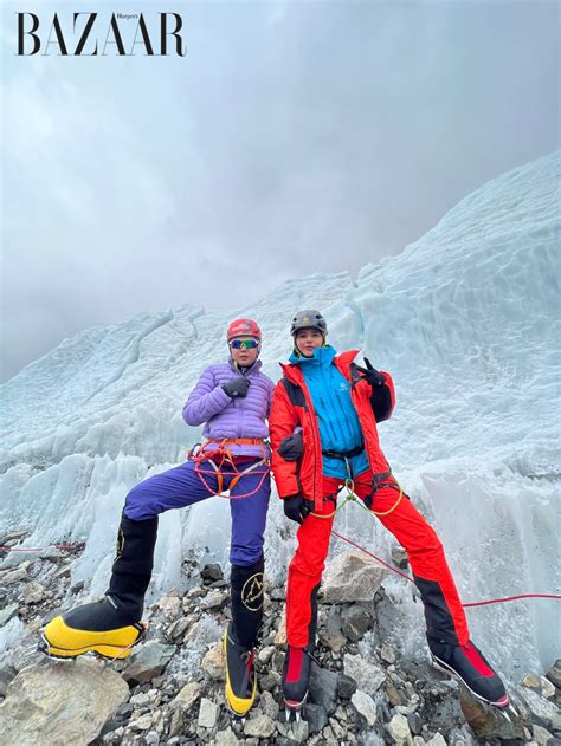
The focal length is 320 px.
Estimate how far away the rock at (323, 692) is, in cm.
216.0
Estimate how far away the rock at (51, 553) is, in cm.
434.0
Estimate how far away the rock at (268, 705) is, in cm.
206.2
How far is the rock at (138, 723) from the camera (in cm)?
199.0
